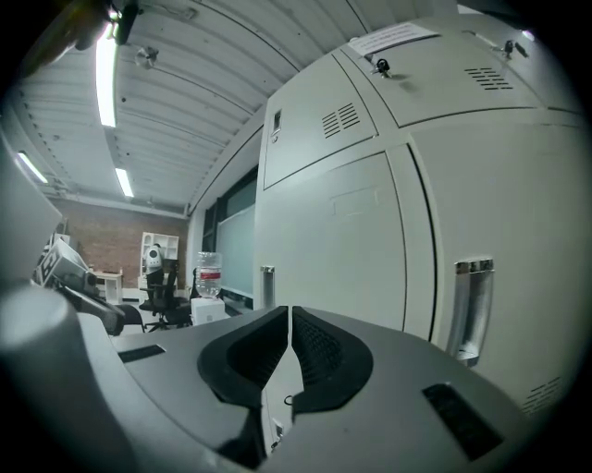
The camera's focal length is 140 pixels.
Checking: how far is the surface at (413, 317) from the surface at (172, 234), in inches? 187.9 in.
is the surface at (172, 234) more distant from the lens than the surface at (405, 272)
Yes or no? Yes.
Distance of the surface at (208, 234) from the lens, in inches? 117.2 in.
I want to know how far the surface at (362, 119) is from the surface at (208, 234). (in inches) 137.9 in.
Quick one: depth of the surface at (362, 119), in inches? 6.6 in.
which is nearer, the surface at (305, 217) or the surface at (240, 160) The surface at (305, 217).
